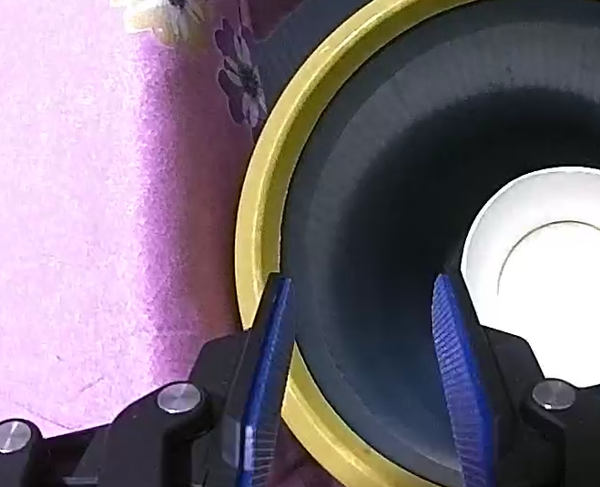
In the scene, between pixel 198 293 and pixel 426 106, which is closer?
pixel 198 293

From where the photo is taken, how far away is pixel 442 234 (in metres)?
0.312

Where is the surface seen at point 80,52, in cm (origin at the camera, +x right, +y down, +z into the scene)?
(-10.0, -8.1, 22.7)

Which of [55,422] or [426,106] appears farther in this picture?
[426,106]

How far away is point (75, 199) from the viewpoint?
0.691ft

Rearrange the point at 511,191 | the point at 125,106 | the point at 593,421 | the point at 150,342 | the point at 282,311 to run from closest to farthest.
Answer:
1. the point at 593,421
2. the point at 282,311
3. the point at 150,342
4. the point at 125,106
5. the point at 511,191

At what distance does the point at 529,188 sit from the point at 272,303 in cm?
24.8

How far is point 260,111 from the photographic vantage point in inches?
11.92

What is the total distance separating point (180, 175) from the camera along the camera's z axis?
0.213 meters

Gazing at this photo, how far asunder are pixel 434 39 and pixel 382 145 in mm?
55

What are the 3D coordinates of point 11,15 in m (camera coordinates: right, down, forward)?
(-0.161, -0.116, 0.260)

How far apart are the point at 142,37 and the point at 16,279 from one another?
115 millimetres

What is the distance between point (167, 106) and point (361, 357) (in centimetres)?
13.6

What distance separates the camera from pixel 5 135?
9.48 inches

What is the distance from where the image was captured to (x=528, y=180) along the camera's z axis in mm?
307

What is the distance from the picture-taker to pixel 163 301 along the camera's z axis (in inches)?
7.54

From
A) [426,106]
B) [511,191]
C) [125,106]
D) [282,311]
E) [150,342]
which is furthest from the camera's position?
[511,191]

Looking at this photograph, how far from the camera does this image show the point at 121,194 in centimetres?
20.1

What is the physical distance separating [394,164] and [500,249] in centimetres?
10.7

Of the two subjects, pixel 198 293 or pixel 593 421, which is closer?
pixel 593 421

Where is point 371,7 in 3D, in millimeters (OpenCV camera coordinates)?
(29, -99, 222)

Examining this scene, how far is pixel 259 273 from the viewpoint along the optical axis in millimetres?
222

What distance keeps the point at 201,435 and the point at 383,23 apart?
0.633ft
